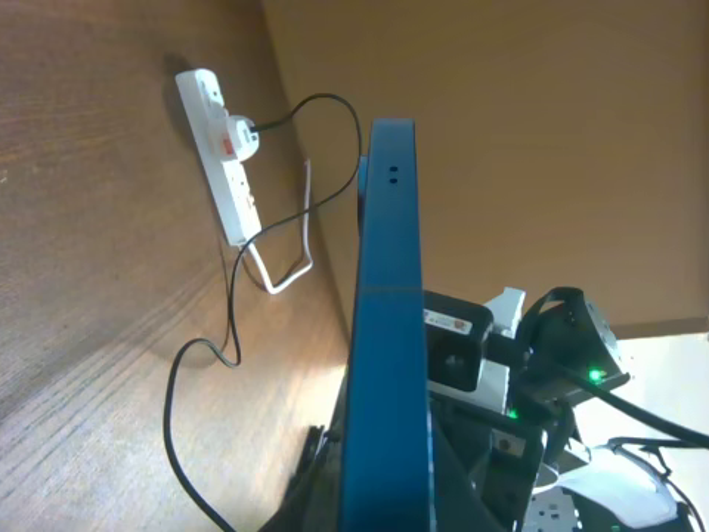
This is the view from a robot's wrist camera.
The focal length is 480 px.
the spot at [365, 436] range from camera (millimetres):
67
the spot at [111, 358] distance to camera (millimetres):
391
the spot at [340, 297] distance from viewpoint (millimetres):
1062
